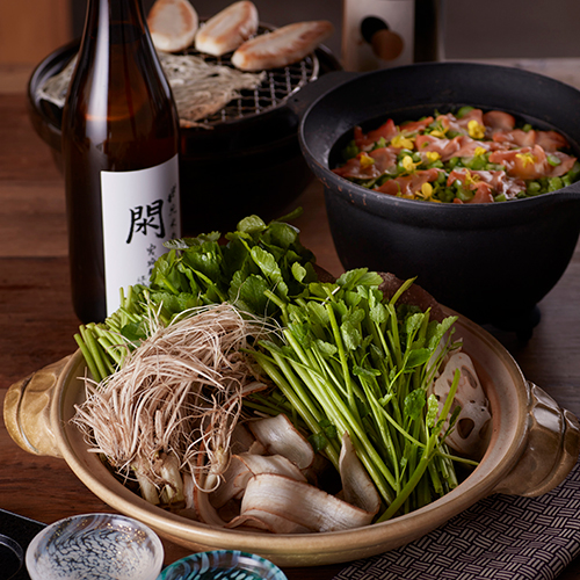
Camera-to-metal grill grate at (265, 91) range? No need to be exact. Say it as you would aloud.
Ninety-nine centimetres.

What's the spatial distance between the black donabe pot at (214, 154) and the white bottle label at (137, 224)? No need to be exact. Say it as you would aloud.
Twelve centimetres.

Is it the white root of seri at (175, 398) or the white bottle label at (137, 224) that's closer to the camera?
The white root of seri.

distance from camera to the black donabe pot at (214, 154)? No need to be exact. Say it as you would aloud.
Ninety-two centimetres.

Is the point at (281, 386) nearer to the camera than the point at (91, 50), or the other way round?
The point at (281, 386).

